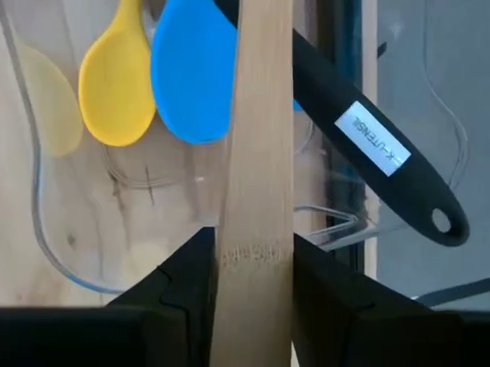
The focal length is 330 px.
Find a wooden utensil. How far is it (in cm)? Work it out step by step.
Pixel: (258, 121)
Edge pixels: (227, 182), (293, 185)
Apparent span = sqrt((293 - 227)^2 + (185 - 182)^2) = 66 px
Physical span: about 1.8 cm
Distance from the camera = focal length * physical span / apparent span = 330 * 1.8 / 66 = 9.0 cm
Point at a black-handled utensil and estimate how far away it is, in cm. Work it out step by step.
Pixel: (378, 143)
Edge pixels: (351, 162), (392, 124)
Apparent span = sqrt((392 - 351)^2 + (162 - 124)^2) = 56 px
Physical span: about 2.1 cm
Distance from the camera = focal length * physical span / apparent span = 330 * 2.1 / 56 = 12.4 cm
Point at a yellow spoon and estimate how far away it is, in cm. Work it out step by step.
Pixel: (116, 94)
Edge pixels: (109, 26), (121, 145)
Apparent span = sqrt((121 - 109)^2 + (145 - 26)^2) = 120 px
Physical span: about 6.5 cm
Distance from the camera = focal length * physical span / apparent span = 330 * 6.5 / 120 = 17.9 cm
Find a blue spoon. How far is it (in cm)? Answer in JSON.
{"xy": [192, 70], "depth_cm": 18.1}
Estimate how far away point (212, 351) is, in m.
0.073
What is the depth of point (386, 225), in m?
0.267
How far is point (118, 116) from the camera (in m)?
0.190
